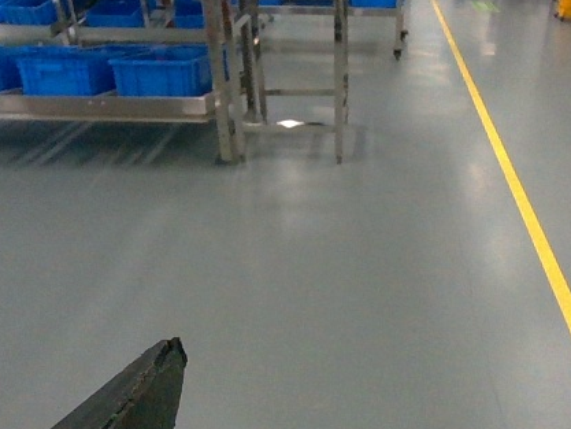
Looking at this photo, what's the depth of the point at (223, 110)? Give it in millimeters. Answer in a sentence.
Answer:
The z-distance from the camera to the point at (223, 110) is 2579 mm.
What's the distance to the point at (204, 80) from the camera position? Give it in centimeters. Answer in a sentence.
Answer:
The estimated depth of the point at (204, 80) from the camera is 257.4 cm.
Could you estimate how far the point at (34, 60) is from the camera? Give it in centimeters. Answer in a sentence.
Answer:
The point at (34, 60) is at a depth of 253.6 cm.
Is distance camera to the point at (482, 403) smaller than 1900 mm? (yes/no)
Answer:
Yes.
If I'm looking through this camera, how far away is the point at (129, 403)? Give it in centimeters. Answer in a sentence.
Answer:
In this image, the depth of the point at (129, 403) is roughly 8.2 cm.
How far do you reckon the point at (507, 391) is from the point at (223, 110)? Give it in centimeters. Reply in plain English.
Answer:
Straight-line distance, the point at (507, 391) to the point at (223, 110): 175.8 cm.
